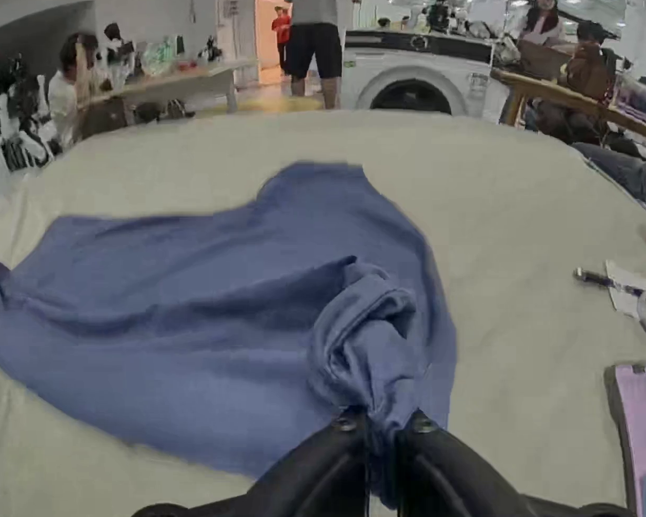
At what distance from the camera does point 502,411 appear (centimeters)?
17.0 centimetres
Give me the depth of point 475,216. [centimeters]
36.0 centimetres
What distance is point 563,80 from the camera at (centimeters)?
92.8 centimetres
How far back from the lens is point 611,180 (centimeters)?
50.6 centimetres
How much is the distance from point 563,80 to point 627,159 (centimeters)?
52.6 centimetres
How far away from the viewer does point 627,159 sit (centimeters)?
68.2 centimetres
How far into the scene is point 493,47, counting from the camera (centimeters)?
84.8 centimetres
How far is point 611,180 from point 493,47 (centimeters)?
72.3 centimetres
